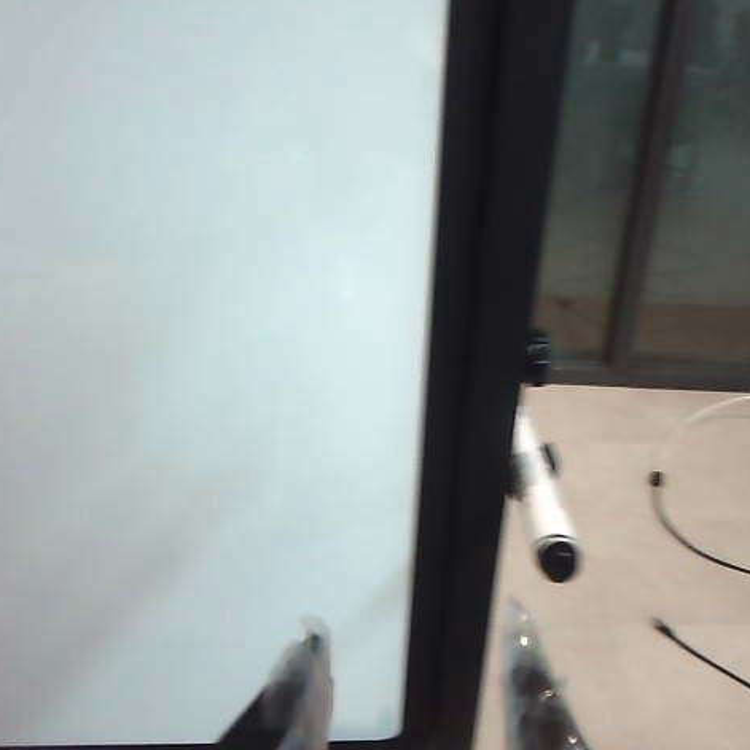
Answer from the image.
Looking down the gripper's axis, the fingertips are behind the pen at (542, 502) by fourteen centimetres.
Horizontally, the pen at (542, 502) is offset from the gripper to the right.
